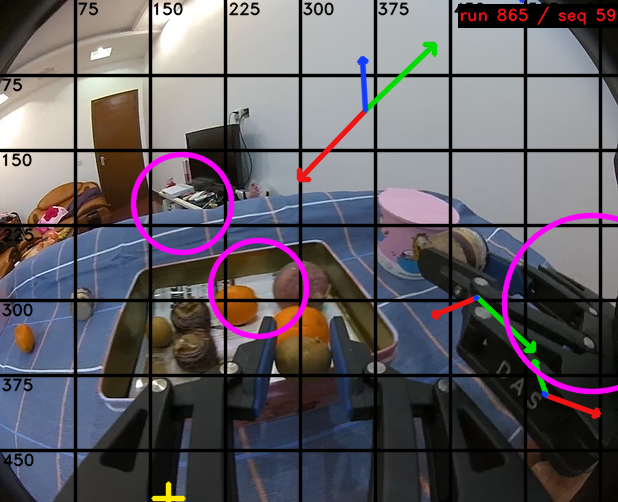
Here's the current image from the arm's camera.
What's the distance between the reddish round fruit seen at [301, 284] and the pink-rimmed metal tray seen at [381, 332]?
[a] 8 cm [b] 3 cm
[a] 8 cm
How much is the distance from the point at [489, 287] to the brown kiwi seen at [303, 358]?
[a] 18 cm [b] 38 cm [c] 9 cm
[c] 9 cm
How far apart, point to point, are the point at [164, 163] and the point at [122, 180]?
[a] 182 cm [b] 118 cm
[b] 118 cm
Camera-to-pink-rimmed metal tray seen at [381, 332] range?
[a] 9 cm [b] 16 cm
[b] 16 cm
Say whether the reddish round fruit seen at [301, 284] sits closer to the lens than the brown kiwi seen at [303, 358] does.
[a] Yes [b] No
[b] No
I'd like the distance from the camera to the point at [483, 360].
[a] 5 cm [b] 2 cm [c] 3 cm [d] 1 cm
[a] 5 cm
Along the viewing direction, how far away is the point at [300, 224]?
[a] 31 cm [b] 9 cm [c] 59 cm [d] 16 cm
[a] 31 cm
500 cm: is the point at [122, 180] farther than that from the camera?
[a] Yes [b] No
[b] No
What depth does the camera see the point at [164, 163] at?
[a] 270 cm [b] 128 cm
[a] 270 cm
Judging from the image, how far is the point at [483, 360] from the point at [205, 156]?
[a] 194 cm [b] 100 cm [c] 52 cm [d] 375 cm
[a] 194 cm
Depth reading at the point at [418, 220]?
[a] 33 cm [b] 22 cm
[b] 22 cm
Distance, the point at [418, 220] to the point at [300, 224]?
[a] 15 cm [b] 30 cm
[a] 15 cm
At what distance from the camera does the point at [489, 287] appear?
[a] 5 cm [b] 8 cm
[b] 8 cm
